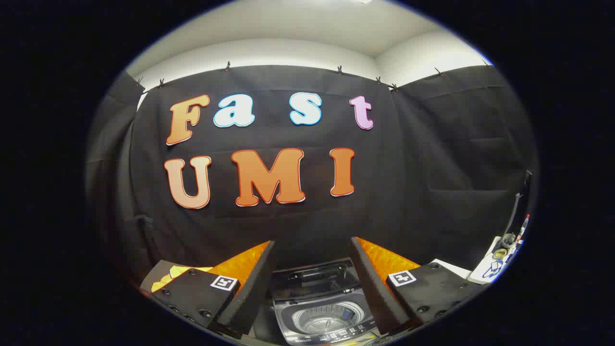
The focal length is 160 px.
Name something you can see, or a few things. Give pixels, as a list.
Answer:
- raised dark lid [315,278]
- small grey top-loading washing machine [319,310]

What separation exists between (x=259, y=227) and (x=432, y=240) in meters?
1.190

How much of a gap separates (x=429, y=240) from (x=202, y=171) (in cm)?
154.0

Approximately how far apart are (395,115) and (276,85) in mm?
977

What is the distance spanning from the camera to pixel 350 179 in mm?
912

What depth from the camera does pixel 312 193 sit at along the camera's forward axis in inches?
32.79

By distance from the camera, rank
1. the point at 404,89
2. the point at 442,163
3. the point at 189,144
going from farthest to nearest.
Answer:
the point at 404,89 → the point at 442,163 → the point at 189,144

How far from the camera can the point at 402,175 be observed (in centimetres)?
107.1

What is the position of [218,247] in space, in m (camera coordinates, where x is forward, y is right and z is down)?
(0.658, -0.524, 0.470)

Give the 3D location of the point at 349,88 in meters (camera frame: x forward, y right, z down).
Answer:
(0.933, 0.270, -0.719)

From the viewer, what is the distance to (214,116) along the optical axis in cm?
64.0

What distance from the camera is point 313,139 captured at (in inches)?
32.72

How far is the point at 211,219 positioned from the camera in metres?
0.652

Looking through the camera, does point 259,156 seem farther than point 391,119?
No

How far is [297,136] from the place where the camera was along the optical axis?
0.801m

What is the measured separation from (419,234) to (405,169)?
23.61 inches

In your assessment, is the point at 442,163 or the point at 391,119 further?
the point at 391,119

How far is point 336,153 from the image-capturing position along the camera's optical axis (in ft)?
2.884
